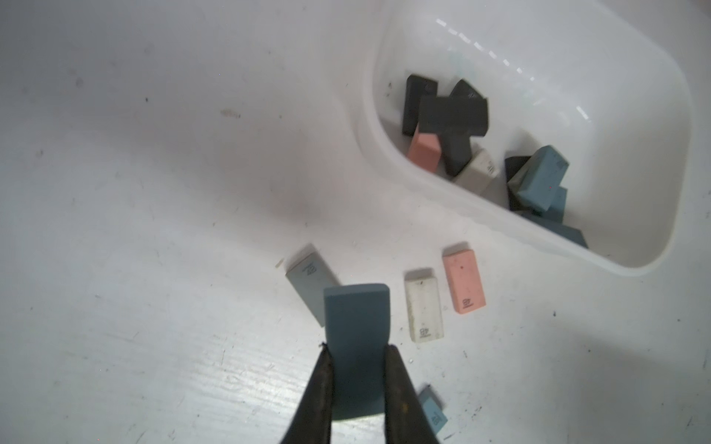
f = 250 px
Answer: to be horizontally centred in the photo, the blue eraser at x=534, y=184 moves left.
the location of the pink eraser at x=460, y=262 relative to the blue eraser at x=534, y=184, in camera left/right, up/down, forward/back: 5.4 cm left, 5.8 cm down and 0.9 cm forward
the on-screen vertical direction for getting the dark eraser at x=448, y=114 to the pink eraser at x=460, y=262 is down
